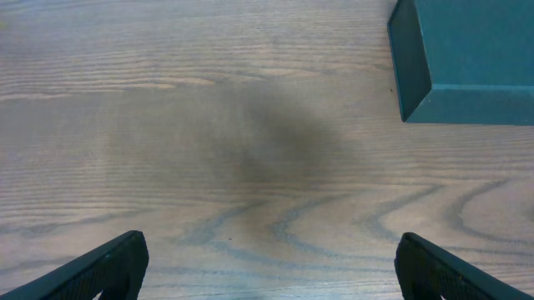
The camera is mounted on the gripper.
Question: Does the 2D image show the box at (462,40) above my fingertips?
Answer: Yes.

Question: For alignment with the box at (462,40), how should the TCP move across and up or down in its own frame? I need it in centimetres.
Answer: Right by 22.4 cm and up by 5.0 cm.

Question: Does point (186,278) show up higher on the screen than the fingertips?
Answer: No.

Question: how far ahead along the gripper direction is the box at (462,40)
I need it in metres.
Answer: Approximately 0.265 m.

